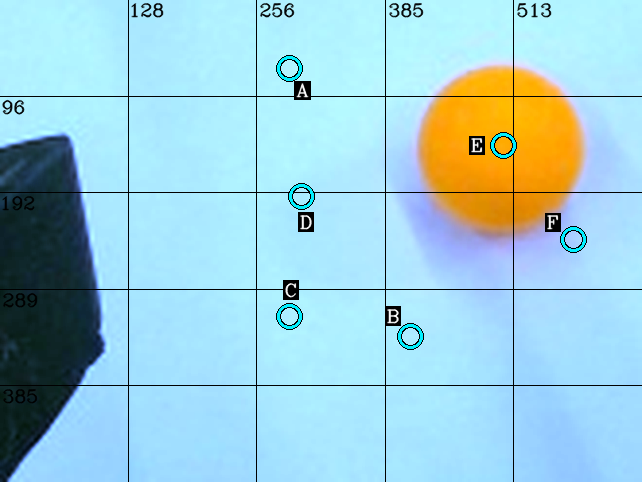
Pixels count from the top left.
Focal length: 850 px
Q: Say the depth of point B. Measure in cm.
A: 20.1 centimeters
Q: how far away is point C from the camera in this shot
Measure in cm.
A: 21.0 centimeters
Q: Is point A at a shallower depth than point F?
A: no
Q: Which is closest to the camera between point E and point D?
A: point E
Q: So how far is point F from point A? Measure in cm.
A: 9.6 centimeters
